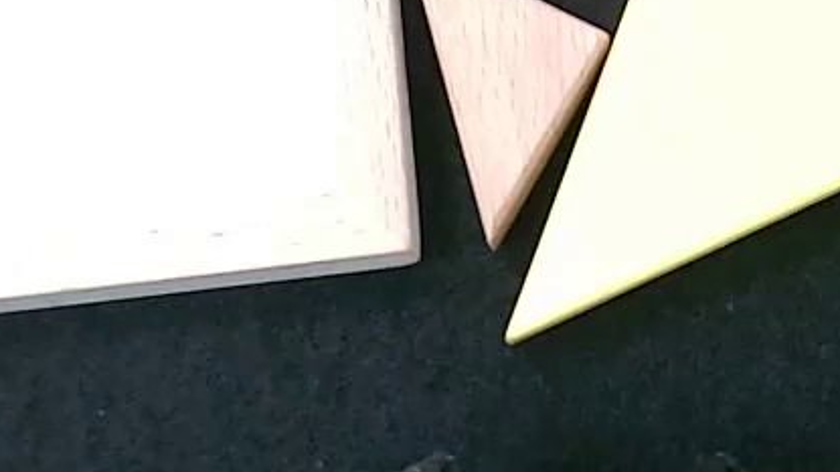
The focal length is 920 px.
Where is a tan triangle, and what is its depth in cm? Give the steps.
Pixel: (502, 75)
Opposite edges: (448, 92), (606, 49)
Size in the image = √((606 - 448)² + (92 - 49)²) = 164 px
Physical size ≈ 2.4 cm
Distance from the camera = focal length × physical size / size in the image = 920 × 2.4 / 164 = 13.5 cm
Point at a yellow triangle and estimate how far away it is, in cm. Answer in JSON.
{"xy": [772, 106], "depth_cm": 13.1}
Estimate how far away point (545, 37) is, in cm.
13.7
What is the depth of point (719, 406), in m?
0.132
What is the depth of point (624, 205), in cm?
13.1
